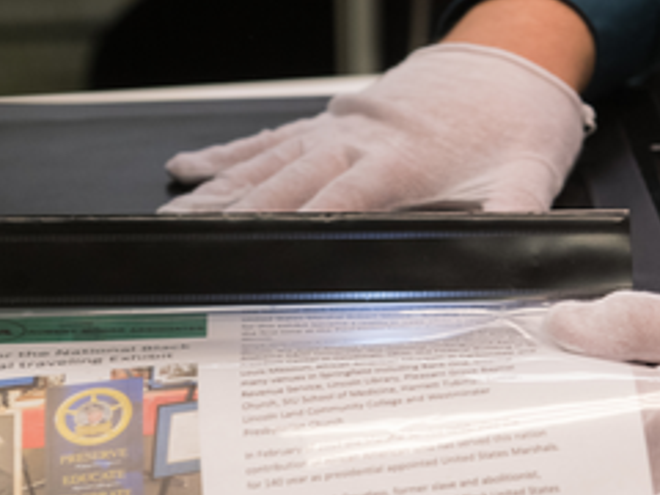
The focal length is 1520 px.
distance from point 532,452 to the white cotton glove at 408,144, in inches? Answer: 7.8 inches.
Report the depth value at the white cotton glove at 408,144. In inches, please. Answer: 24.9 inches.
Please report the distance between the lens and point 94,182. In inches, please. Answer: 25.5 inches.
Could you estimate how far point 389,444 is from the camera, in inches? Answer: 18.7 inches.
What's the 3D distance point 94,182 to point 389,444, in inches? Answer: 9.2 inches.
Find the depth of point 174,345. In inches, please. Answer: 19.8 inches.
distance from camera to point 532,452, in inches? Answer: 18.7 inches.
